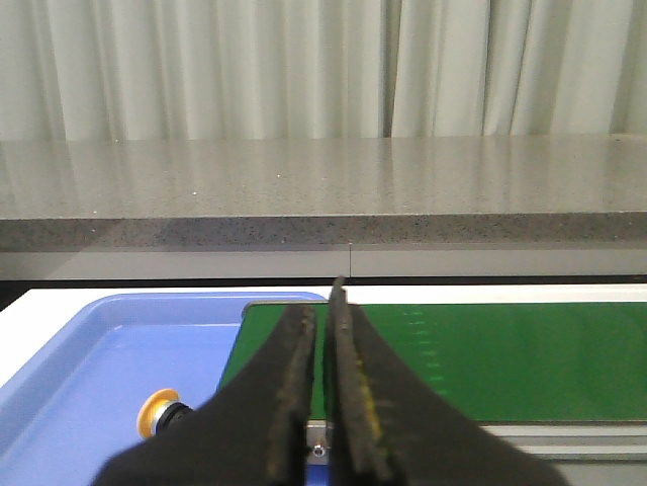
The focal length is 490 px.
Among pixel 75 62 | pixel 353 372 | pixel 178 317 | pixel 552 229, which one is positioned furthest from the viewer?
pixel 75 62

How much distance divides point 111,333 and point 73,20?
86.8cm

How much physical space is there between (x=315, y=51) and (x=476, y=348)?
2.966 feet

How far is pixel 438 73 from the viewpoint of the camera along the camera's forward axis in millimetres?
1156

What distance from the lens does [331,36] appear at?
1137 millimetres

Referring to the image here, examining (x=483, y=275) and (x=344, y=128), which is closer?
(x=483, y=275)

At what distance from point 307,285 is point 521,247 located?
0.893 feet

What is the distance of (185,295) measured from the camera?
55.2 cm

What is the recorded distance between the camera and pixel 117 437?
1.265 feet

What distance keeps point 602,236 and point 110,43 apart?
1062 mm

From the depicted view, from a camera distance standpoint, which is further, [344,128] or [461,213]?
[344,128]

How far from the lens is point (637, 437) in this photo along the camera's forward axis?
296 mm

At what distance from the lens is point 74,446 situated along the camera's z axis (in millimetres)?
379

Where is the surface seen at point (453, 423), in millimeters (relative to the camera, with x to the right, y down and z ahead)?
(18, 28, 69)

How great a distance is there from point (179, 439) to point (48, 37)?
4.238 feet

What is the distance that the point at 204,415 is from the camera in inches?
2.74

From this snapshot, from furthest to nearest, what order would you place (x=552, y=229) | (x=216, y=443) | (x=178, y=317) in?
(x=552, y=229) → (x=178, y=317) → (x=216, y=443)

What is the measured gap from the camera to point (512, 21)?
3.609 feet

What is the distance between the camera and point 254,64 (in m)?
1.133

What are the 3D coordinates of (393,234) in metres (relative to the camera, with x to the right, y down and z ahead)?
(0.086, 0.017, 0.614)

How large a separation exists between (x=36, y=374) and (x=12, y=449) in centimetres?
6.5

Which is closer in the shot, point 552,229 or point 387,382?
point 387,382

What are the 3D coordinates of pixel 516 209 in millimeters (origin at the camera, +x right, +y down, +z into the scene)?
(235, -14, 610)
